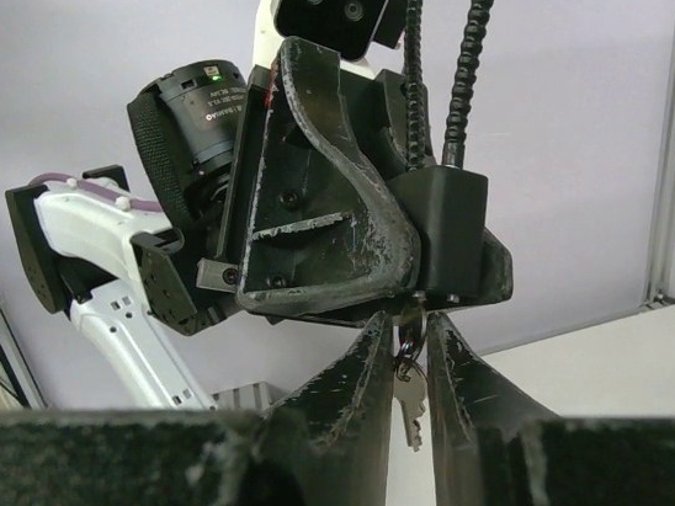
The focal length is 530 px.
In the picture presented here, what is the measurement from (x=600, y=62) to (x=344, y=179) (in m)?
0.753

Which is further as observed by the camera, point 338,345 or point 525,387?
point 338,345

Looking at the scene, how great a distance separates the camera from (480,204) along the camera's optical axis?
0.125 m

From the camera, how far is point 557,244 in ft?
2.808

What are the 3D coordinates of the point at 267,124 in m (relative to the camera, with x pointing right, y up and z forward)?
(-0.024, 0.045, 0.192)

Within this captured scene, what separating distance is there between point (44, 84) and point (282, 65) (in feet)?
1.808

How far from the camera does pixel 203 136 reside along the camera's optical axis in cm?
26.7

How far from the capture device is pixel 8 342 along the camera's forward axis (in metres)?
0.714

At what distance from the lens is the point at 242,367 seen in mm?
825

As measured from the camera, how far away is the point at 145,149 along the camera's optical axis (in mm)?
285

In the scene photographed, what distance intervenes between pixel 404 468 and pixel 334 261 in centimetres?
55.0

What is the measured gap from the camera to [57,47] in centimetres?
62.3

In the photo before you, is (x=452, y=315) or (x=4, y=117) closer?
(x=4, y=117)

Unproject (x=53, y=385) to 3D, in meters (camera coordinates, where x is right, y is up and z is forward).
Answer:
(-0.377, -0.179, 0.764)

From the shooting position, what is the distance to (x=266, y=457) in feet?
0.131

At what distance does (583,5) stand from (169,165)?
26.99 inches

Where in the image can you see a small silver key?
[412, 414]

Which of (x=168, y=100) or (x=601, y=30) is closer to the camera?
(x=168, y=100)
